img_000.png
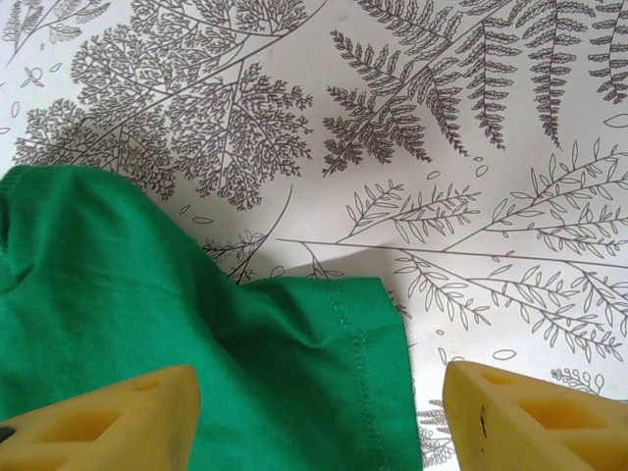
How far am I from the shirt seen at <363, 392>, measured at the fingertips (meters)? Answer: 0.064 metres.
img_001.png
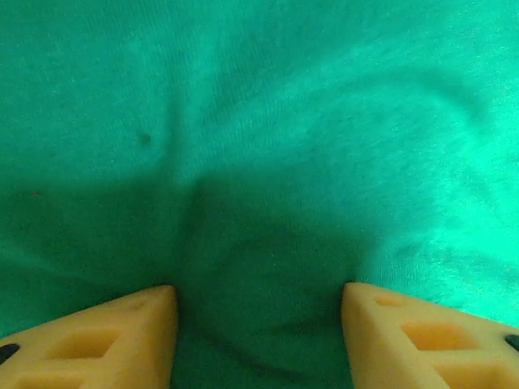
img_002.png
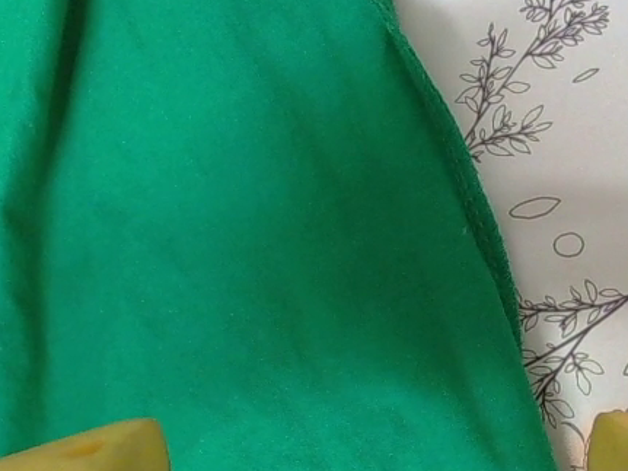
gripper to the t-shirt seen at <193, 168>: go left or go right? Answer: Left.
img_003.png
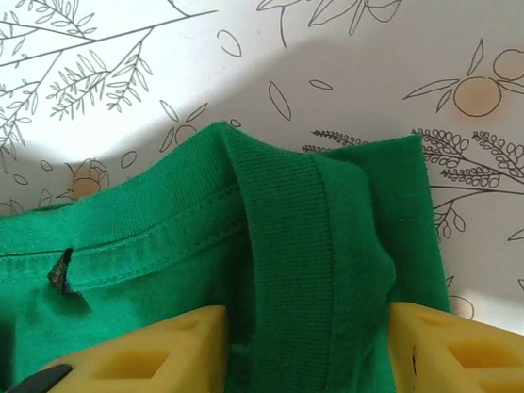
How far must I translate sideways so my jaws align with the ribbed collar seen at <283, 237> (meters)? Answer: Left by 0.006 metres.
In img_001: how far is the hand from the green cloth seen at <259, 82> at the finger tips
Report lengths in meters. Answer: 0.055 metres.
